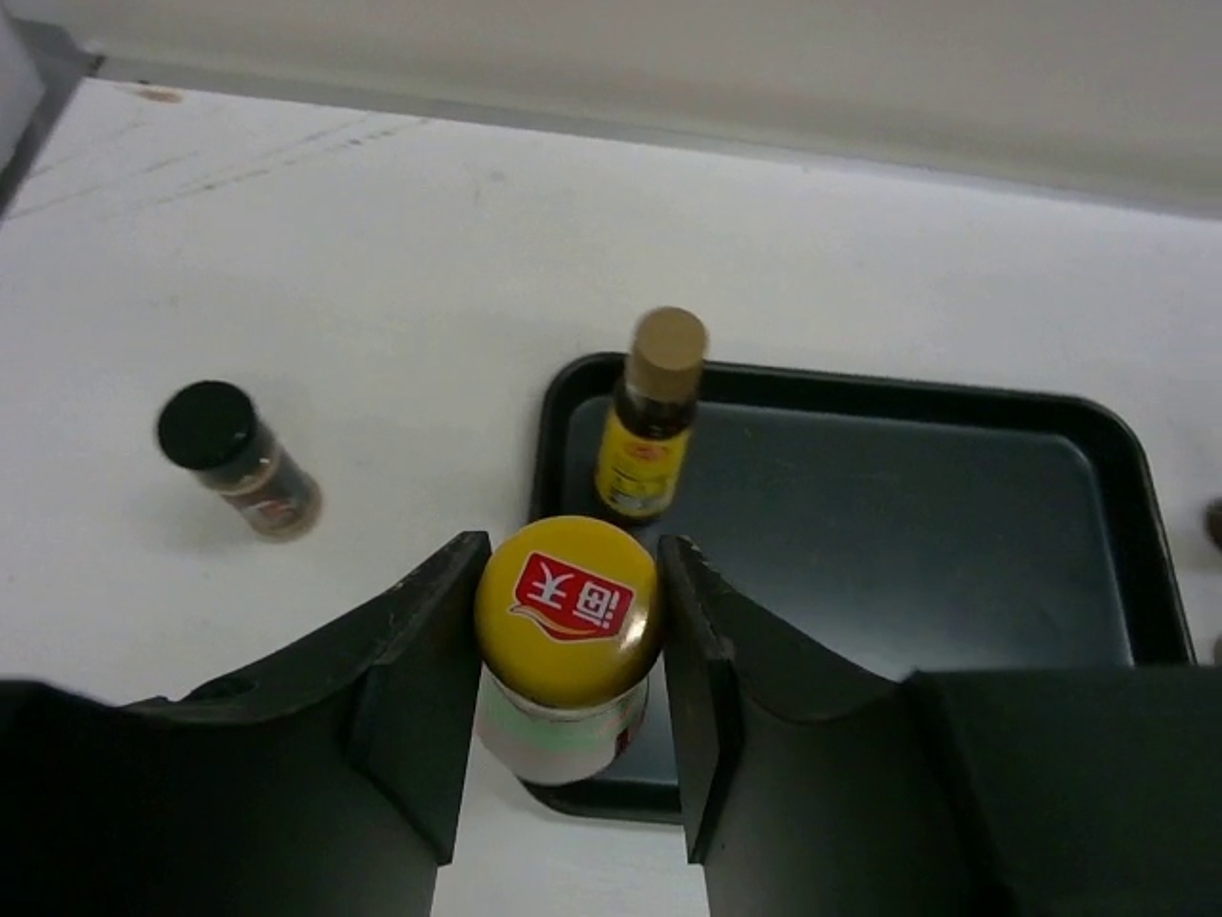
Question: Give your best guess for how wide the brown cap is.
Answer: approx. 2.6 cm

